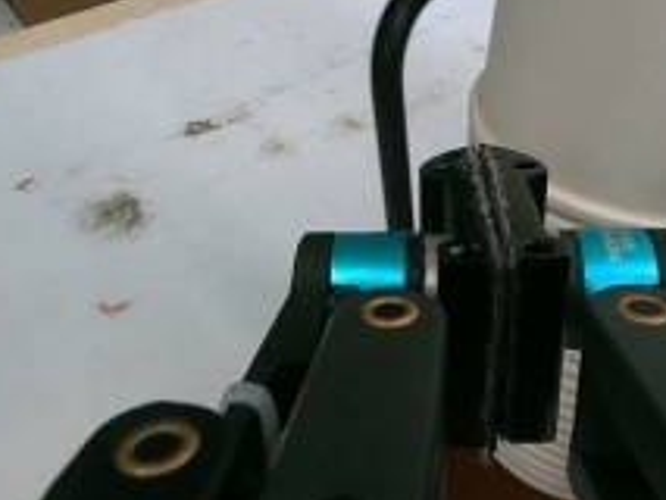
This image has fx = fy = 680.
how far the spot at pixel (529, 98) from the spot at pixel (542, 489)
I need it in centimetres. 10.5 cm
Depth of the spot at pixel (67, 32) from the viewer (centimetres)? 43.6 cm
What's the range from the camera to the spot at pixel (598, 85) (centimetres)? 10.0 cm
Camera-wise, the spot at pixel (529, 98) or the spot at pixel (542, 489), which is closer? the spot at pixel (529, 98)
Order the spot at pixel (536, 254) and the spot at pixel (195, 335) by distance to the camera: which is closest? the spot at pixel (536, 254)
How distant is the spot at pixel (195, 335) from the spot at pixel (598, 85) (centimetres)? 17.1 cm
